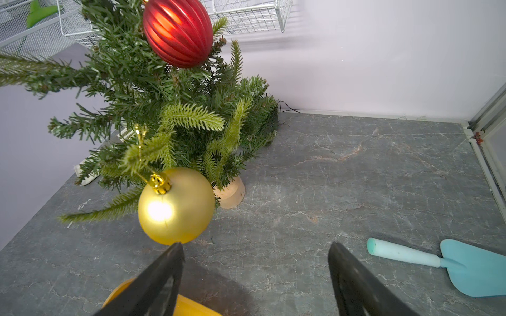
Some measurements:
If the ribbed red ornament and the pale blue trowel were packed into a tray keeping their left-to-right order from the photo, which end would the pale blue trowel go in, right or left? right
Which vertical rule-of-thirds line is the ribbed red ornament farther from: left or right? right
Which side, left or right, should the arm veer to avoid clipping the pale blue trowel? left
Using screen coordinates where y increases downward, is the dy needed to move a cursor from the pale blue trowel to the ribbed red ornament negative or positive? negative
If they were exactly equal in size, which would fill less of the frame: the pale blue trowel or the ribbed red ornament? the pale blue trowel
